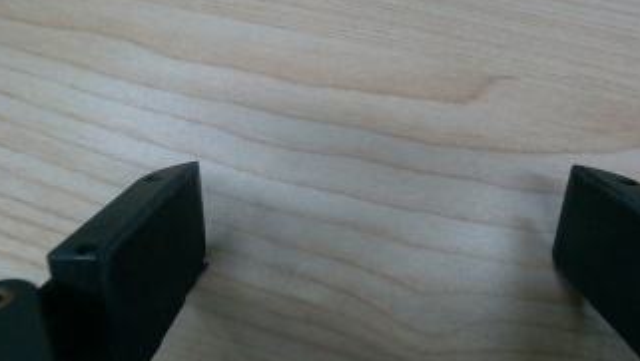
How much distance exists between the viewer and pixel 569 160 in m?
0.11

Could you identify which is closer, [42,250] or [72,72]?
[42,250]

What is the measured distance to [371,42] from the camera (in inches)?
5.08

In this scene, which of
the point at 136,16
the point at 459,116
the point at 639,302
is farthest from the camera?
the point at 136,16

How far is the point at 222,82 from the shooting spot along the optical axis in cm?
12.4

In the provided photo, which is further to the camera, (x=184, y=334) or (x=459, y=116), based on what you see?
(x=459, y=116)

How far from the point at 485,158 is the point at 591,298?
43mm

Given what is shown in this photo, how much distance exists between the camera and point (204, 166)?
11.3 centimetres

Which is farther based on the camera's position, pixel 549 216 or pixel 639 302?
pixel 549 216

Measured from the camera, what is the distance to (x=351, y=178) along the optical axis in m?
0.11

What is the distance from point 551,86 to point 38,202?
0.14 m

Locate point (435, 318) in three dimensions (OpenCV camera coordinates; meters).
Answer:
(0.025, 0.030, 0.094)

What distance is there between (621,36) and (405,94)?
0.07m

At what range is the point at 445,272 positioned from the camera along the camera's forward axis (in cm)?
9.8

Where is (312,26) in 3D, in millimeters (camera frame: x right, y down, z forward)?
(-2, -47, 133)

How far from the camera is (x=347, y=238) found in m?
0.10

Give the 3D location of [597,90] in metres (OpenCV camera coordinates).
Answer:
(0.078, -0.025, 0.118)

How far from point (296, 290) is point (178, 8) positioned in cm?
9.7

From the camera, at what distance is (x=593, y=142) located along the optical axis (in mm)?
111

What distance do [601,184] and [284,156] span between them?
7.1 centimetres

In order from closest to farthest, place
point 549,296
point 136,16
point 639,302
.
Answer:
point 639,302 → point 549,296 → point 136,16

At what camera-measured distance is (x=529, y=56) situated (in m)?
0.12
